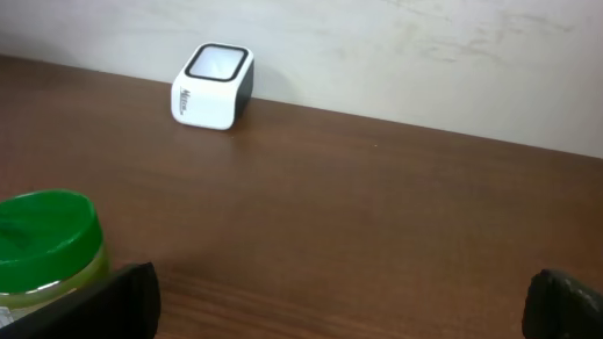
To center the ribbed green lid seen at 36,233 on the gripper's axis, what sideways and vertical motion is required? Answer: left 6.9 inches, down 2.5 inches
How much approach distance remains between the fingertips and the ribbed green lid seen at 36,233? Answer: 4.1 inches
